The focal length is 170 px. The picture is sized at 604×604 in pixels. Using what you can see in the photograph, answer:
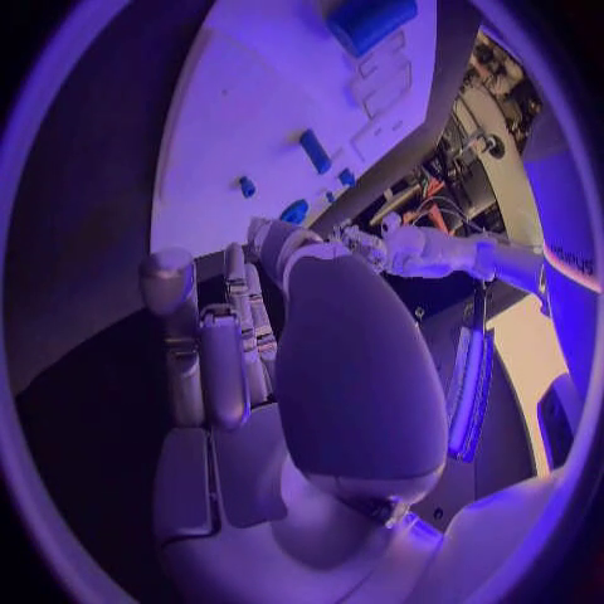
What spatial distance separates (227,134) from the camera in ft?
0.335

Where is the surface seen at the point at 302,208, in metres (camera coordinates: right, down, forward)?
(0.010, -0.139, 0.299)

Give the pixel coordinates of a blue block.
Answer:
(369, 19)

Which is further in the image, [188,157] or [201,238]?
[201,238]

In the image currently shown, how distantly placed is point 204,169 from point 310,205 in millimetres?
258

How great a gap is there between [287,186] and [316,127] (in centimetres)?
8.7

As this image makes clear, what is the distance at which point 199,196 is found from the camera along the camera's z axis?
0.138 meters

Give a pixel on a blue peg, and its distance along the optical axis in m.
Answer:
(316,151), 0.139 m

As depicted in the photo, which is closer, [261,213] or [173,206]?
[173,206]

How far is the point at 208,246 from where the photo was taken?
0.752ft

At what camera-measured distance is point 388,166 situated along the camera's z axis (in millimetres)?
377

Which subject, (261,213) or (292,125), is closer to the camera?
(292,125)

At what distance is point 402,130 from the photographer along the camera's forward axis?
0.224m

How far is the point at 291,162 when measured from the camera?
182 millimetres

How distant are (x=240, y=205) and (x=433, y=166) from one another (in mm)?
795

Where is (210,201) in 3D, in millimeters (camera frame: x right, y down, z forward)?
(-93, -85, 156)

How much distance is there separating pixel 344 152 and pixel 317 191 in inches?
3.38

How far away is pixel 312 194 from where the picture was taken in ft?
0.972

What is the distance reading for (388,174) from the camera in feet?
1.459
